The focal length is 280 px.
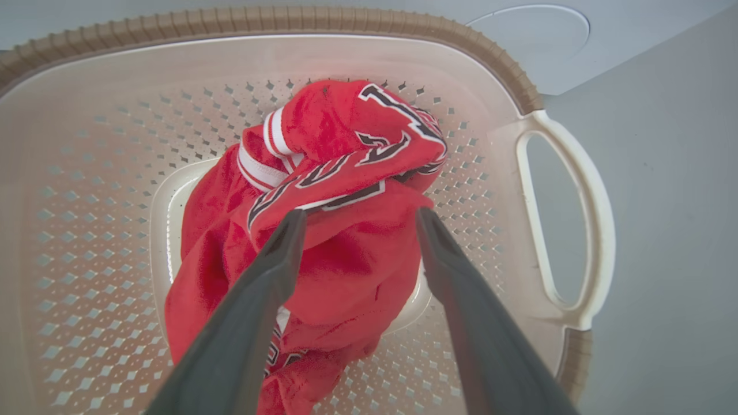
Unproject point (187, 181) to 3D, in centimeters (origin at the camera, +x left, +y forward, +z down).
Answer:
(17.0, 26.2, -1.7)

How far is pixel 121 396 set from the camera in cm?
17.0

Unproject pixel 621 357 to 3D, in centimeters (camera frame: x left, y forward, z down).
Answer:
(-31.0, 32.9, 19.4)

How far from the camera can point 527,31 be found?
0.655 feet

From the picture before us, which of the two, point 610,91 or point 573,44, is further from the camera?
point 610,91

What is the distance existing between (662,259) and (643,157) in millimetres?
136

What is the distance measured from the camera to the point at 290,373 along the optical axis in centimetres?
17.3

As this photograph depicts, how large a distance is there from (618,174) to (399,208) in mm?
373

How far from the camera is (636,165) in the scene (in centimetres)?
36.3

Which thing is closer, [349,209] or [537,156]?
[349,209]

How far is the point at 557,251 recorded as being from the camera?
1.093 ft

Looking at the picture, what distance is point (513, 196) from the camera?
192 millimetres

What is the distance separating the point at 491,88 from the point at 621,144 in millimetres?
316

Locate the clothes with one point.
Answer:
(340, 254)

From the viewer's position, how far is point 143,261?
0.732ft

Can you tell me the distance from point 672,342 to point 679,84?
0.364 metres

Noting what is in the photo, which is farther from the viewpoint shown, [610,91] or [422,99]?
[610,91]

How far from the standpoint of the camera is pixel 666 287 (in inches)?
13.72
